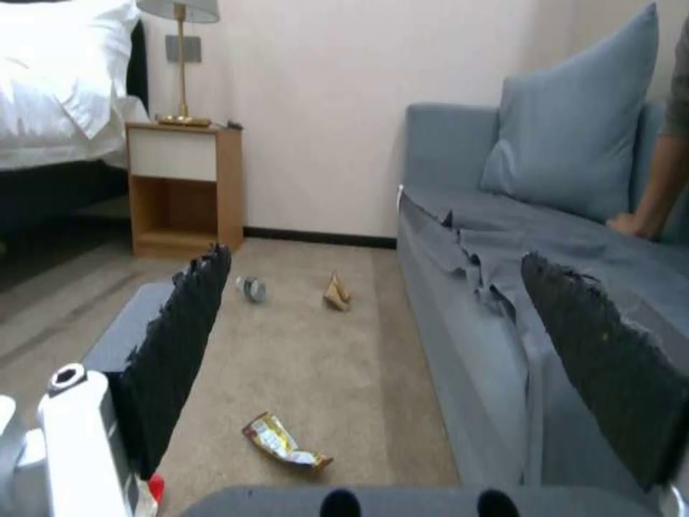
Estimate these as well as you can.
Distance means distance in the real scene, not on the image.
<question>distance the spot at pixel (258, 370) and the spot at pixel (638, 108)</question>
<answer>1268 millimetres.</answer>
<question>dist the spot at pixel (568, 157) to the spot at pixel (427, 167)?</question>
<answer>630 millimetres.</answer>
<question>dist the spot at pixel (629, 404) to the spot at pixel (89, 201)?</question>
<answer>1718 millimetres.</answer>
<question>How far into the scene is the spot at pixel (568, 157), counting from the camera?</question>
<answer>1180 millimetres.</answer>
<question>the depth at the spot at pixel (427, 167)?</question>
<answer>1689 millimetres.</answer>
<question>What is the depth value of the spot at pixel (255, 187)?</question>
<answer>1881 millimetres.</answer>
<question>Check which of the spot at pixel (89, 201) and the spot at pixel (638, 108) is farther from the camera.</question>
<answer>The spot at pixel (89, 201).</answer>
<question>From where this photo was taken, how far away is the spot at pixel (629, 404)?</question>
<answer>80 millimetres.</answer>
